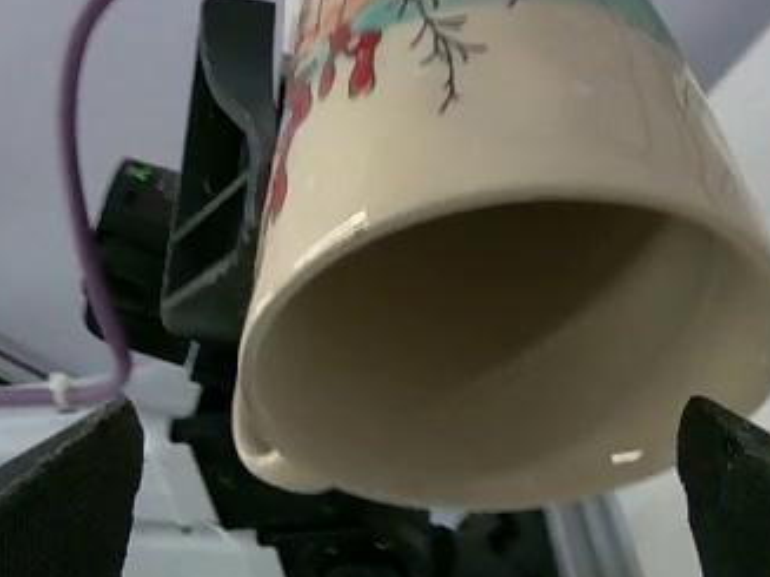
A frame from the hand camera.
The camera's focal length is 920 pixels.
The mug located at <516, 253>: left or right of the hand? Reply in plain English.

Relative to the gripper, the mug located at <516, 253> is on the right.

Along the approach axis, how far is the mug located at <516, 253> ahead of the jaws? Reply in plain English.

The mug located at <516, 253> lies ahead of the gripper tips, along the gripper axis, by 5.1 cm.

